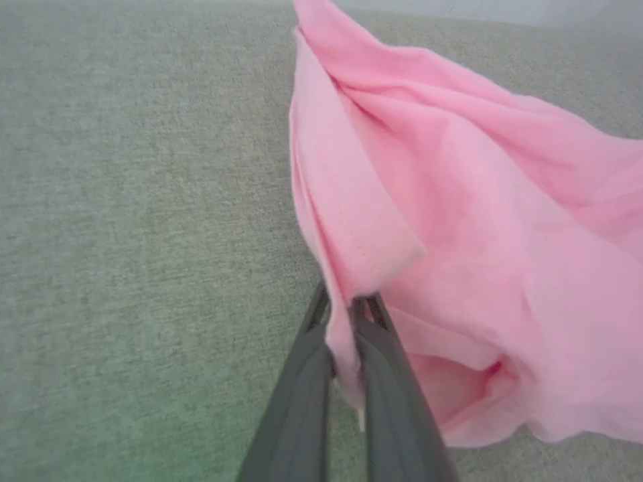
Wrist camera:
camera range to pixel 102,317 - 11.4 cm
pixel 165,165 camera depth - 14.2 cm
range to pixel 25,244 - 12.1 cm
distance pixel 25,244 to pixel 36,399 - 5.3 cm
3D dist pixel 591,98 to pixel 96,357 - 32.0 cm
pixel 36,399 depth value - 10.3 cm
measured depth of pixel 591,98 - 21.5 cm
